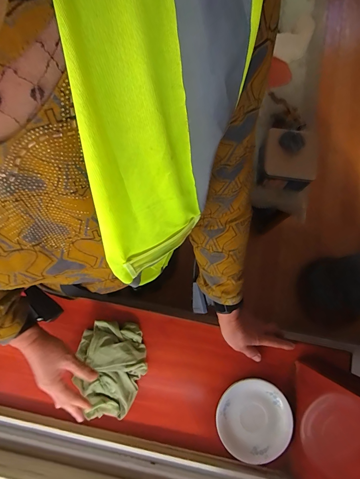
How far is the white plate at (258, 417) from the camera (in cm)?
52.8
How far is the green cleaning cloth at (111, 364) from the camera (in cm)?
53.7
